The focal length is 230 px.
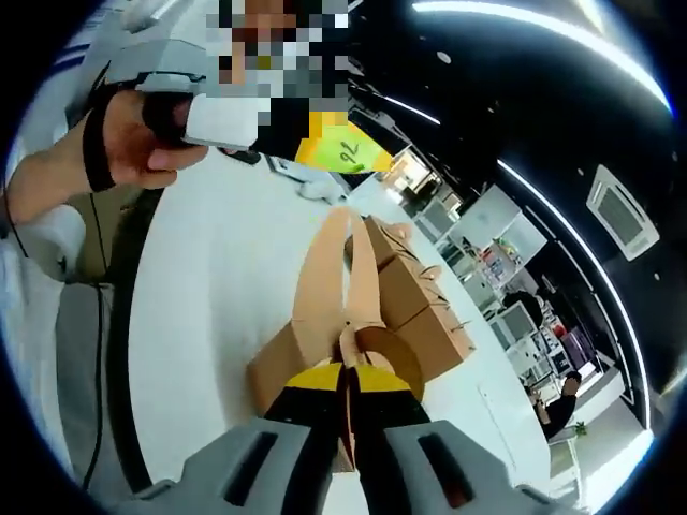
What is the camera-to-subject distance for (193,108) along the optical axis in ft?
0.26

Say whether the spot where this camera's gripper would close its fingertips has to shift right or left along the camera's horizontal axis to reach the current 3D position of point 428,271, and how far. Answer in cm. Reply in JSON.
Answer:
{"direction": "right", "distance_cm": 11.9}

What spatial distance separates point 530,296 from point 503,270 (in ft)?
4.37

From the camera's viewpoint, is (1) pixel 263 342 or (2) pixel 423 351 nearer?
(1) pixel 263 342

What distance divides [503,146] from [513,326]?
2.99 meters

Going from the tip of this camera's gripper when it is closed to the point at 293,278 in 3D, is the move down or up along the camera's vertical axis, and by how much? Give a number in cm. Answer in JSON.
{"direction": "up", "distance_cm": 3.0}

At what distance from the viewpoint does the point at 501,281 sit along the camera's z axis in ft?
10.48

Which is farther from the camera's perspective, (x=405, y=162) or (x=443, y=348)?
(x=405, y=162)

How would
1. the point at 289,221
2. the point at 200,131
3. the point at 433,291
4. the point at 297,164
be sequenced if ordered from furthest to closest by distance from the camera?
the point at 297,164 → the point at 289,221 → the point at 433,291 → the point at 200,131

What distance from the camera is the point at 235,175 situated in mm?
355

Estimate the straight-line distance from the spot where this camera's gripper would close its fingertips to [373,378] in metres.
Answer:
0.03

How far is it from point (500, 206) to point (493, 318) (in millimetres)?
3551

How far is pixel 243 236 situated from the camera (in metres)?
0.27

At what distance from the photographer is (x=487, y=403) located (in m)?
0.38

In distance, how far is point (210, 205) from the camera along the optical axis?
0.861 feet

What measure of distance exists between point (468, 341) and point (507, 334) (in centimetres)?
247.5

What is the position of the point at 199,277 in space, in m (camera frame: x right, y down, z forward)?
(-0.146, 0.018, 0.187)

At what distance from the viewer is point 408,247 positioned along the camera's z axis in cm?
41.2

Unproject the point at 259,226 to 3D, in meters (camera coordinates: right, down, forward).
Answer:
(-0.128, -0.047, 0.308)

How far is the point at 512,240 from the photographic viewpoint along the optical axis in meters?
3.24

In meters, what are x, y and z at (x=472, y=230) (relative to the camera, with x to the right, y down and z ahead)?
(2.985, -0.689, 4.774)

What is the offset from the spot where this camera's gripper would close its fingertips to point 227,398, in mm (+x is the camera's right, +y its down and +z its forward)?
(-104, 52, 3)

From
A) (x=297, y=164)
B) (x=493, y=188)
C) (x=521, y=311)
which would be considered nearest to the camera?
(x=297, y=164)

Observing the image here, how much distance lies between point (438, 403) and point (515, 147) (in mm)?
4007

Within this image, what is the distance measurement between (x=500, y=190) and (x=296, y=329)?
590.9cm

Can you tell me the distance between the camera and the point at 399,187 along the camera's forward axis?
486.8 centimetres

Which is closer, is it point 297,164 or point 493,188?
point 297,164
